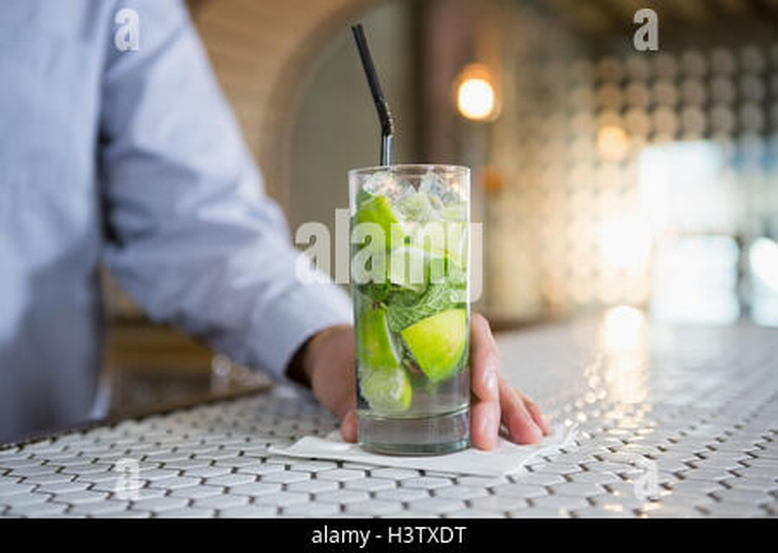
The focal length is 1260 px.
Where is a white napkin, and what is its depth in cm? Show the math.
Pixel: (446, 462)
Opposite edges: (270, 451), (571, 441)
Size in the image = √((571 - 270)² + (451 - 441)²) = 301 px
True size ≈ 15.4 cm
Depth = focal length · true size / size in the image = 1260 · 15.4 / 301 = 64.5 cm
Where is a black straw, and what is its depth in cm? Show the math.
Pixel: (376, 95)
Opposite edges: (358, 25), (391, 161)
Size in the image = √((391 - 358)² + (161 - 25)²) = 140 px
True size ≈ 7.7 cm
Depth = focal length · true size / size in the image = 1260 · 7.7 / 140 = 69.3 cm
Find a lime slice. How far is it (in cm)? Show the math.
Pixel: (438, 343)
Opposite edges: (426, 374), (452, 310)
Size in the image = √((452 - 426)² + (374 - 310)²) = 69 px
True size ≈ 3.6 cm
Depth = focal length · true size / size in the image = 1260 · 3.6 / 69 = 65.7 cm
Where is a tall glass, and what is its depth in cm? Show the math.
Pixel: (412, 306)
Opposite edges: (408, 168), (415, 451)
Size in the image = √((415 - 408)² + (451 - 168)²) = 283 px
True size ≈ 14.7 cm
Depth = focal length · true size / size in the image = 1260 · 14.7 / 283 = 65.4 cm
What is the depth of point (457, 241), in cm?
66.0
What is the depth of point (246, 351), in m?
0.910
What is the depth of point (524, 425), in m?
0.674
